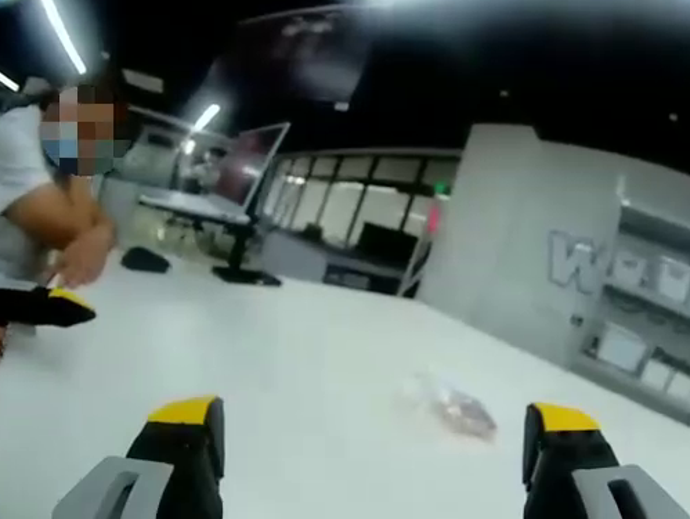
The white table at (264, 384) lies at roughly 29.1 cm from the camera.
Comparing point (524, 158) and the resealable bag at (459, 410), the smaller distance from the camera belongs to the resealable bag at (459, 410).
Measured from the camera, point (311, 493) is 16.0 cm away.
